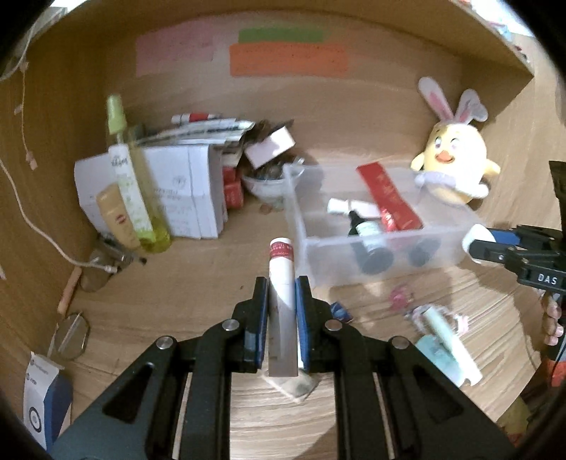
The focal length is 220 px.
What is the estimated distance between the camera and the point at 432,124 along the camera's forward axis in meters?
0.380

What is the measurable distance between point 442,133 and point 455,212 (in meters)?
0.190

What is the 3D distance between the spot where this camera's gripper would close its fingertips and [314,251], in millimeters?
62

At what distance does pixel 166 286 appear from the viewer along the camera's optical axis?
9.02 inches

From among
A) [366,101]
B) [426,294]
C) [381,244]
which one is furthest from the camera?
[366,101]

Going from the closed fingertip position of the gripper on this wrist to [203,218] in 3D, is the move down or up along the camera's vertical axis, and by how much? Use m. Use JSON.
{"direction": "up", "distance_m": 0.049}

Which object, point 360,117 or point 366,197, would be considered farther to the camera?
point 360,117

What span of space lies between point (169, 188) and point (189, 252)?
9.1 centimetres

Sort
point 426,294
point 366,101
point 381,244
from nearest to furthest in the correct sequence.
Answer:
point 381,244, point 426,294, point 366,101

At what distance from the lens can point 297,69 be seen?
0.305 m

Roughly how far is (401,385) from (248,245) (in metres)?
0.259

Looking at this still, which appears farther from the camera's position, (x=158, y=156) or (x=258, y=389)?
(x=158, y=156)

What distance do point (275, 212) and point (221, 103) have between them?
0.712ft

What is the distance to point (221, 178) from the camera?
0.959 feet

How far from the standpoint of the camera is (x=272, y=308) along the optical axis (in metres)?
0.107

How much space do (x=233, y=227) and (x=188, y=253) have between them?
7.9 cm

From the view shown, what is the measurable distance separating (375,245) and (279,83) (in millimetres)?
312

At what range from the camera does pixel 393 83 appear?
32.5 cm

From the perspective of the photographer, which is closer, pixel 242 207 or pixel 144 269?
pixel 144 269

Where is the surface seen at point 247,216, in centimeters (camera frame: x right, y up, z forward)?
(-5.5, 1.9, 34.1)

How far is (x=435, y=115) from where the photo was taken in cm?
36.4

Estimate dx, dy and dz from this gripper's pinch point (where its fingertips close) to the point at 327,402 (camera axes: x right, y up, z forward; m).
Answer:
(0.037, -0.108, 0.004)

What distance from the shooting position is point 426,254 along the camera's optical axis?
0.707ft

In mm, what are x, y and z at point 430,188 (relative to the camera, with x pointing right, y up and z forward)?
(257, 70, 311)

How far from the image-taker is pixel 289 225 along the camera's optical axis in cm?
28.8

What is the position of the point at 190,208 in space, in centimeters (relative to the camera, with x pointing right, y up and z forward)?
(-12.0, 2.6, 26.6)

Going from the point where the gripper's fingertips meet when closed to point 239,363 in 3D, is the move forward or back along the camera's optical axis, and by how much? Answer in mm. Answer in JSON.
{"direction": "back", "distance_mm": 68}
